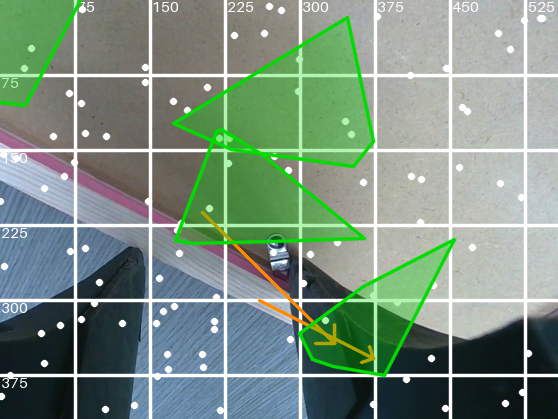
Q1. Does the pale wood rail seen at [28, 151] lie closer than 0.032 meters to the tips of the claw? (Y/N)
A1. N

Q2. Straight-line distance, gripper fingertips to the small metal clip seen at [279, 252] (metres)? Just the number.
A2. 0.023

